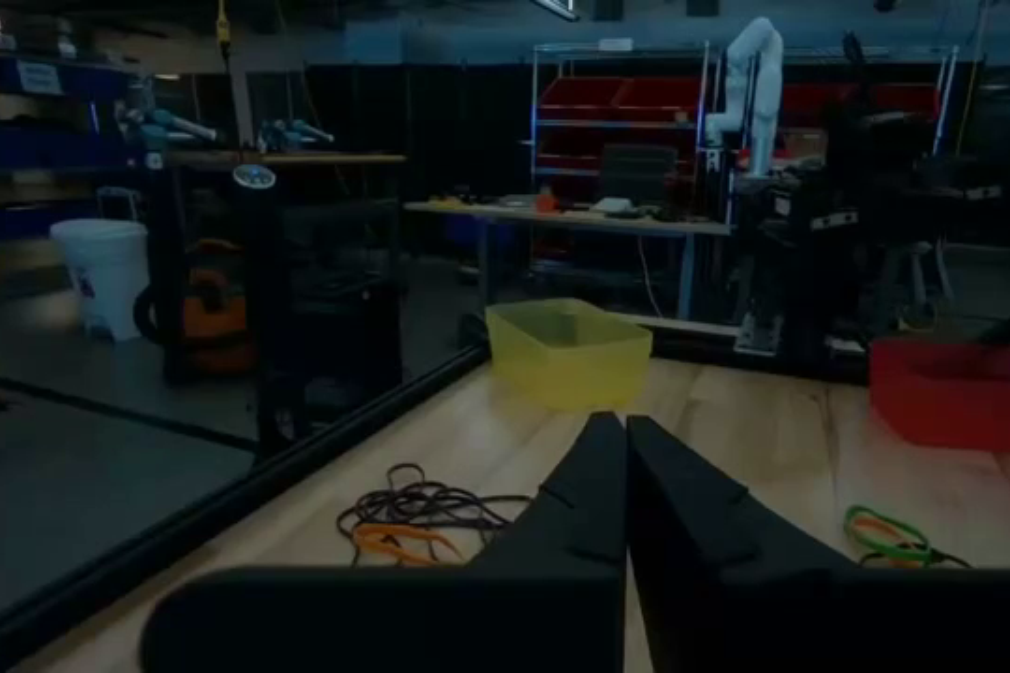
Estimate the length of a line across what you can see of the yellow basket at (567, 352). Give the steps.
Physical size ≈ 18.0 cm
Edges: (492, 354), (648, 354)
Size in pixels = 648 - 492 = 156 px
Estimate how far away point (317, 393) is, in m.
2.310
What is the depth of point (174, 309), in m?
2.667
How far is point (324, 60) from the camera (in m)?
3.972
